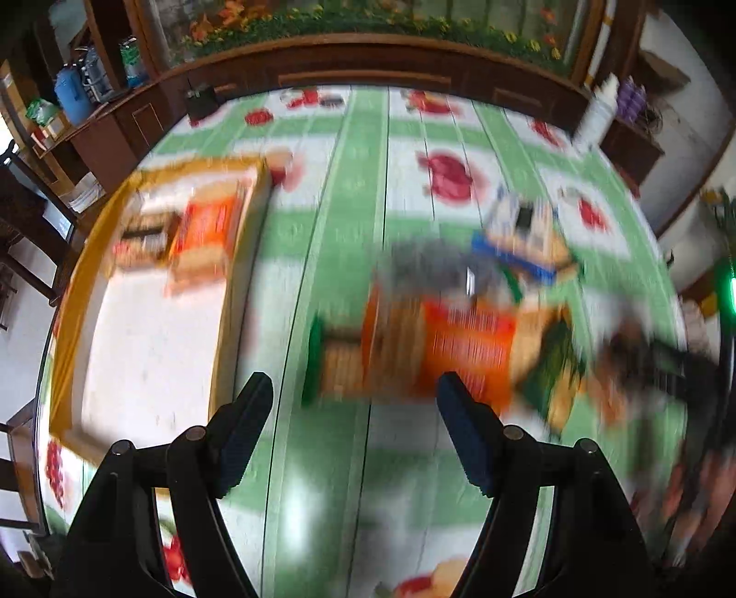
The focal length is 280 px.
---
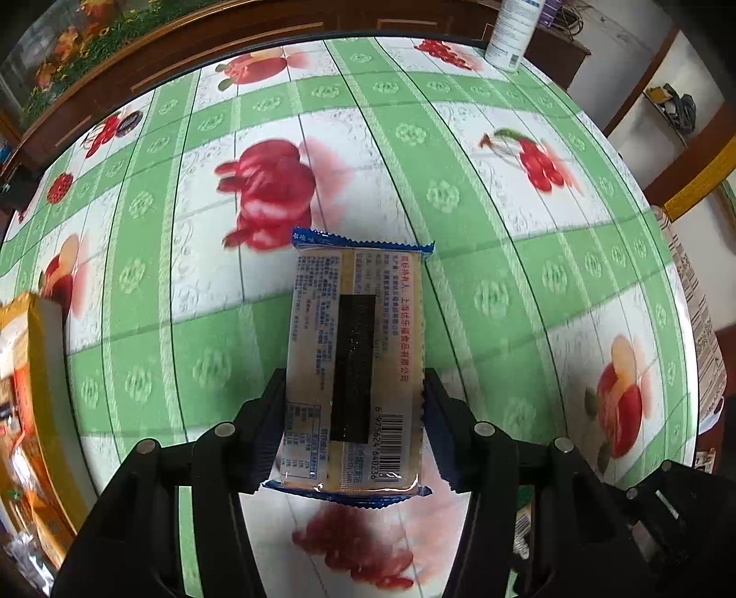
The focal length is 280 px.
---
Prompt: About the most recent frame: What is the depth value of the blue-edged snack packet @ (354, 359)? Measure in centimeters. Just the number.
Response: 10.3

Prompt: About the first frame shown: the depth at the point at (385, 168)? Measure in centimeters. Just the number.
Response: 27.8

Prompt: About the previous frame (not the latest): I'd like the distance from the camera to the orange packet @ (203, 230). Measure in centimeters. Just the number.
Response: 21.8

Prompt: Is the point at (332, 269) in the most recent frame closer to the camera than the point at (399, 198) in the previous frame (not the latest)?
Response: Yes

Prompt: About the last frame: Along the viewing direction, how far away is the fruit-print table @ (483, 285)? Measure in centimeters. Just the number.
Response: 14.2

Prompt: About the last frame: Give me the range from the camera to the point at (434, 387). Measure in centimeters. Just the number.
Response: 9.7

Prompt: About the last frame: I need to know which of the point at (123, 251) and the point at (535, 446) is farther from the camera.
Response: point at (123, 251)

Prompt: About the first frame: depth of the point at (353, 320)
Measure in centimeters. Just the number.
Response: 20.4

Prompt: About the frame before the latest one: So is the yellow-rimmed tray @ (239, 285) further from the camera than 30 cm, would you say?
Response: No

